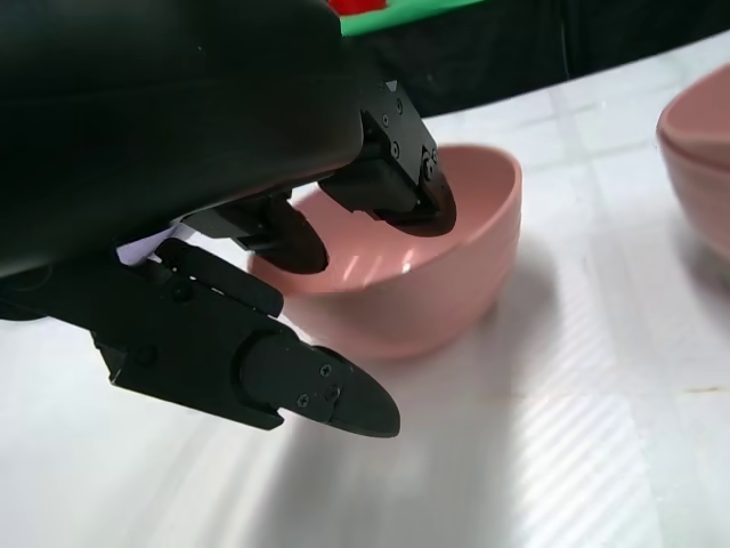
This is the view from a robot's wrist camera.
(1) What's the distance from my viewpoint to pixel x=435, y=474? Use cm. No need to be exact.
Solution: Maybe 15 cm.
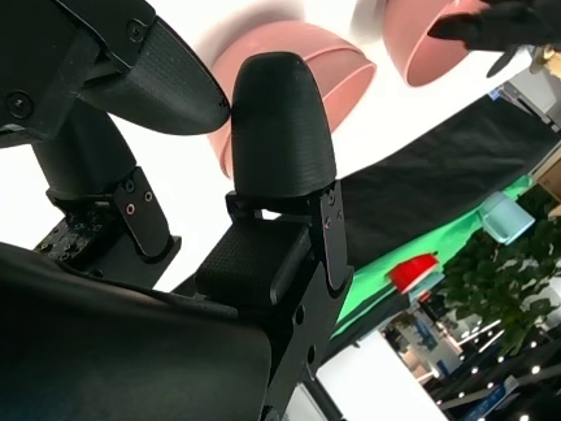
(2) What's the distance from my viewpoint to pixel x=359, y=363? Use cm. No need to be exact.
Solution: Maybe 207 cm.
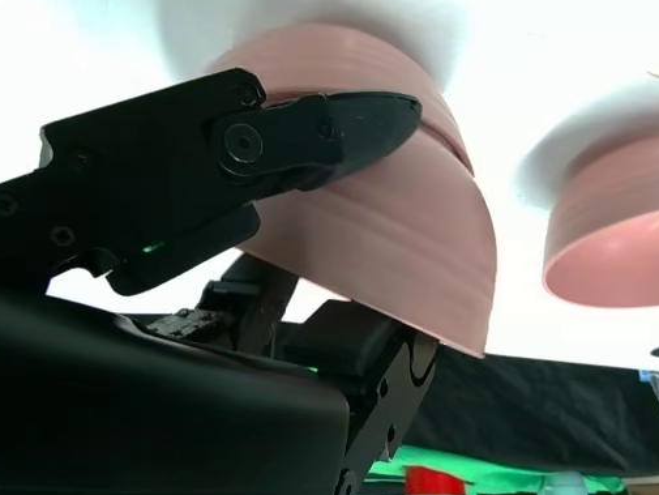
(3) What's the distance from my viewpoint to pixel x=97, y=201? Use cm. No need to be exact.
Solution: Maybe 8 cm.
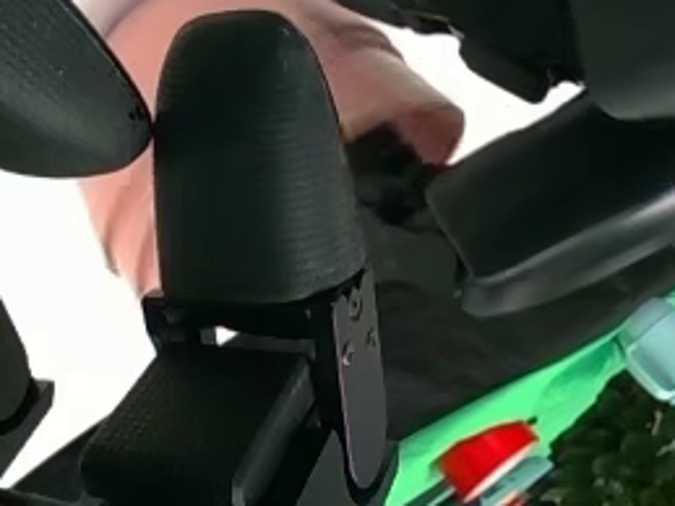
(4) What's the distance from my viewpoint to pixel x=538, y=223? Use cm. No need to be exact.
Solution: Maybe 27 cm.
